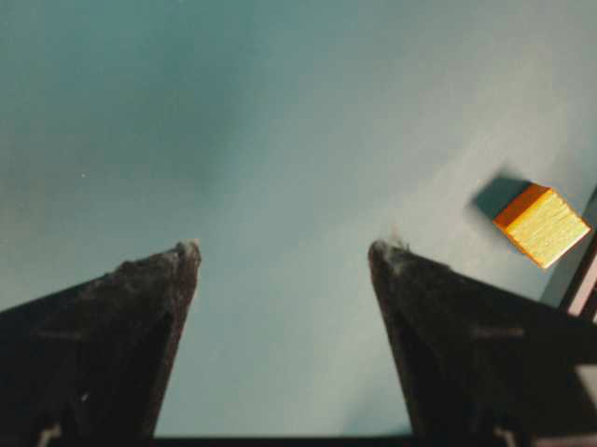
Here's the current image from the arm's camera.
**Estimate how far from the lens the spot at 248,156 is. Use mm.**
About 282 mm from the camera.

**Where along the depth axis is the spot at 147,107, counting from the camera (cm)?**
Approximately 27.7 cm.

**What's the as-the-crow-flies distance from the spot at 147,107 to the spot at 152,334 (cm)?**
That's roughly 17.1 cm.

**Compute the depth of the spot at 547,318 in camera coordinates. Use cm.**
Around 9.6 cm.

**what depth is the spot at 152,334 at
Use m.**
The depth is 0.130 m.

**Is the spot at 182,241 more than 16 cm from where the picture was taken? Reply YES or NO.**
YES

